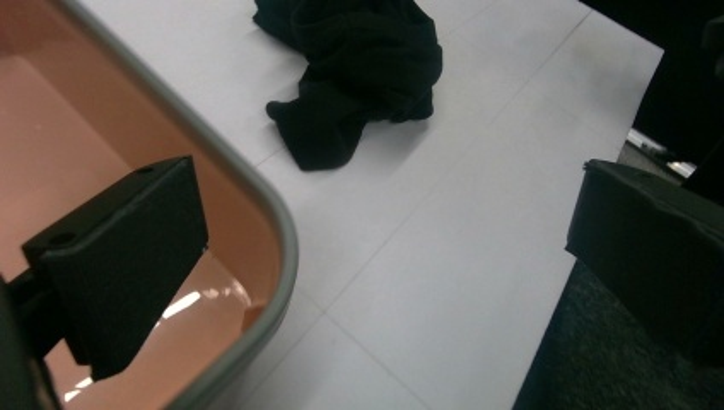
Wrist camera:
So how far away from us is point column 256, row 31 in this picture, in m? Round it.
0.30 metres from the camera.
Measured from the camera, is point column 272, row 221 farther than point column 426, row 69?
No
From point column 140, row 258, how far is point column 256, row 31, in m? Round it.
That's roughly 0.29 metres.
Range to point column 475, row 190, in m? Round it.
Roughly 0.27 metres from the viewpoint.
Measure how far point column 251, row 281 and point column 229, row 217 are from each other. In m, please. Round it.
The distance is about 0.04 metres.
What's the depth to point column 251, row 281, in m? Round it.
Roughly 0.18 metres from the viewpoint.
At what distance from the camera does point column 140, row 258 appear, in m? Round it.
0.07 metres from the camera.
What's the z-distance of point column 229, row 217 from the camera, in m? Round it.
0.15 metres.
